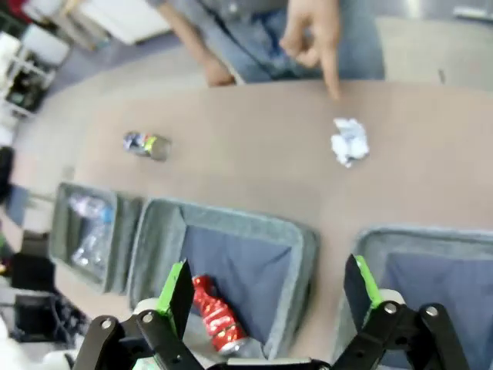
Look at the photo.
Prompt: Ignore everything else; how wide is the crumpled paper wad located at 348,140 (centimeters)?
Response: The crumpled paper wad located at 348,140: about 5.5 centimeters.

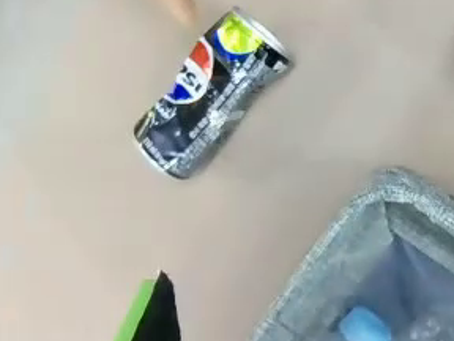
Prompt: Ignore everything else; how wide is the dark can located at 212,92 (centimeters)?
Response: The dark can located at 212,92: about 5.2 centimeters.

